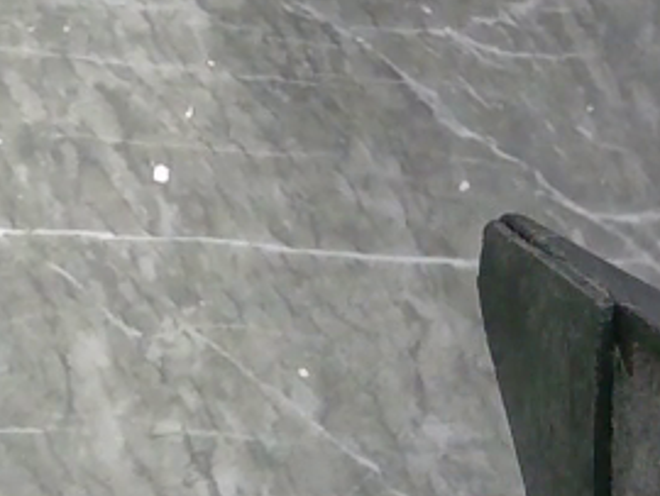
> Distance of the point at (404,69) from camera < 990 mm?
Yes
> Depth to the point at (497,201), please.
16.8 in
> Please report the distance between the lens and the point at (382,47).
16.9 in
